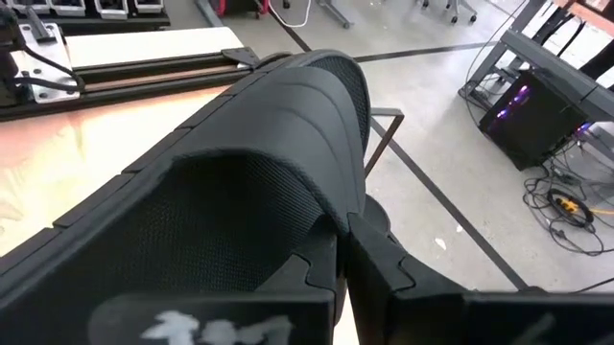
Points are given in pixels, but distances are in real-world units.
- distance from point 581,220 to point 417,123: 1.13 m
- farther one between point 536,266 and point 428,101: point 428,101
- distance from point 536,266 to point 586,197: 0.83 m
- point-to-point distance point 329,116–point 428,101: 2.41 m
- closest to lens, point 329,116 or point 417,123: point 329,116
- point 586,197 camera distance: 2.00 m
